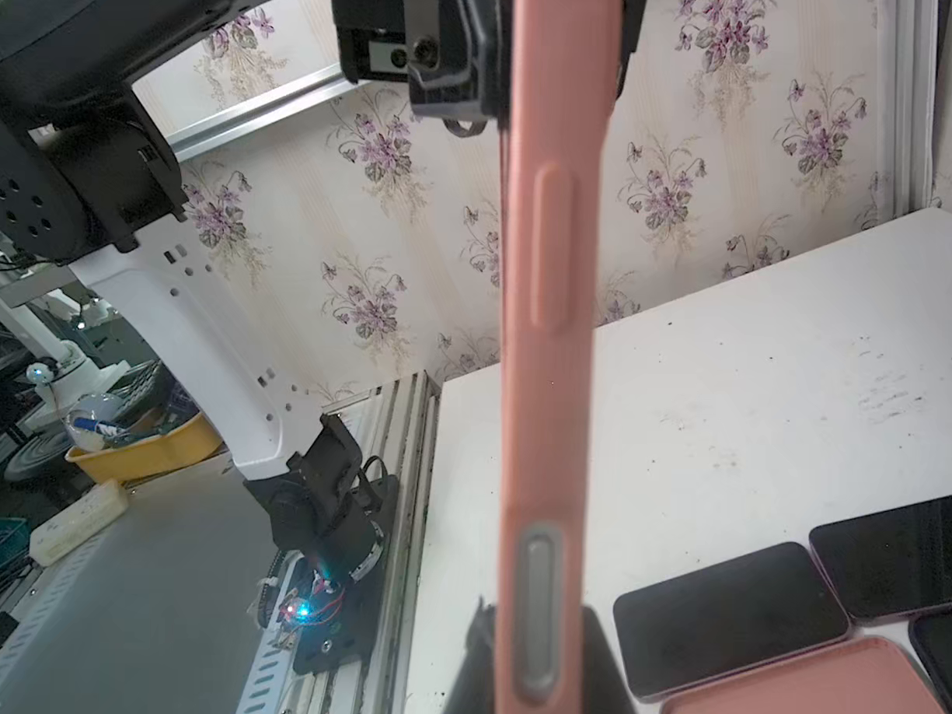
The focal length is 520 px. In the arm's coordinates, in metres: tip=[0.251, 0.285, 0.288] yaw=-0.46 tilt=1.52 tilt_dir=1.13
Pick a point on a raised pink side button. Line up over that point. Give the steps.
Raised pink side button: at (554, 247)
Spot straight below the gripper: below the picture
Gap right in the picture ≈ 0.025 m
Gap up in the picture ≈ -0.005 m (measured parallel to the ground, though from here the point appears above the landing spot)
Picture right, in the arm's axes = (cos(yaw), sin(yaw)) = (cos(-0.46), sin(-0.46)) = (0.896, -0.444)
Picture up, in the arm's axes = (-sin(yaw), cos(yaw)) = (0.444, 0.896)
Move = gap right · picture right + gap up · picture up = 0.025 · (0.896, -0.444) + (-0.005) · (0.444, 0.896) = (0.020, -0.016) m
Goal = tip + move = (0.251, 0.285) + (0.020, -0.016) = (0.271, 0.269) m
Distance to move = √(0.020² + (-0.016)²) = 0.026 m
Lined up before moving (within 0.02 m)? 0.026 ≥ 0.02, so no
